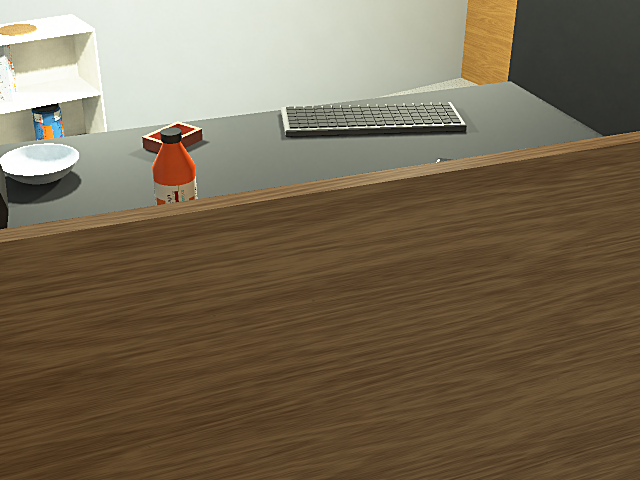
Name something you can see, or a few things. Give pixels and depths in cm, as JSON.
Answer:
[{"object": "bowl", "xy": [39, 163], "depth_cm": 153.5}]

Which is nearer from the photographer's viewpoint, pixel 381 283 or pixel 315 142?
pixel 381 283

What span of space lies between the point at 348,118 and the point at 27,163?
615mm

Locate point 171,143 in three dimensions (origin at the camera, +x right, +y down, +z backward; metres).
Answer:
(-0.211, -0.137, -1.220)

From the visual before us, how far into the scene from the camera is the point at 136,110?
370.3 centimetres

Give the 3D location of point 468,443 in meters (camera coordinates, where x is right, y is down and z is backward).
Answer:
(0.151, 0.207, -0.875)

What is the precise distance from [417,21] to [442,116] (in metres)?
2.807

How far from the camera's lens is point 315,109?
5.752 ft

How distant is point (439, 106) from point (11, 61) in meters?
1.221

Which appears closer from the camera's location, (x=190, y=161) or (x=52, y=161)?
(x=190, y=161)

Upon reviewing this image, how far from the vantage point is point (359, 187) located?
2.238ft

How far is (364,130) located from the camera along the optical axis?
1.678m

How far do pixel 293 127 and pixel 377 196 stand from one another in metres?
0.999

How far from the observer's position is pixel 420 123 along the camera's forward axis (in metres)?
1.693

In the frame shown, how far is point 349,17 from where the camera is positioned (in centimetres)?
413.3

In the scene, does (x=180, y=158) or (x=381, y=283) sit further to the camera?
(x=180, y=158)

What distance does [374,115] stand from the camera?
1.727 m

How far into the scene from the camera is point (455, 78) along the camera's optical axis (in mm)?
4704
